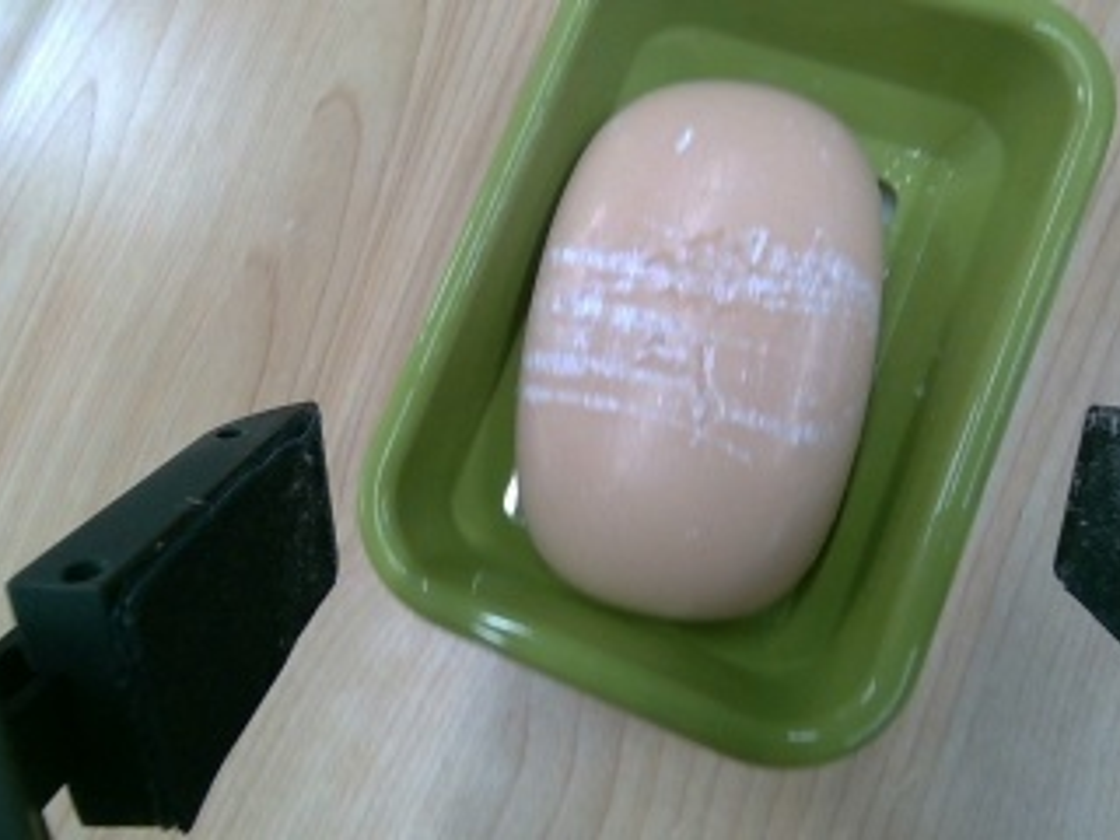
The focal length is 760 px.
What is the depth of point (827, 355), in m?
0.12
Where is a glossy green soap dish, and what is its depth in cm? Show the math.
Location: (964, 82)
Opposite edges: (467, 228), (1004, 420)
Apparent size = sqrt((1004 - 467)^2 + (420 - 228)^2) = 570 px
True size: about 9.2 cm
Distance = focal length * true size / apparent size = 760 * 9.2 / 570 = 12.3 cm
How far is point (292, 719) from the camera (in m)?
0.16
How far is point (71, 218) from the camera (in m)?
0.18
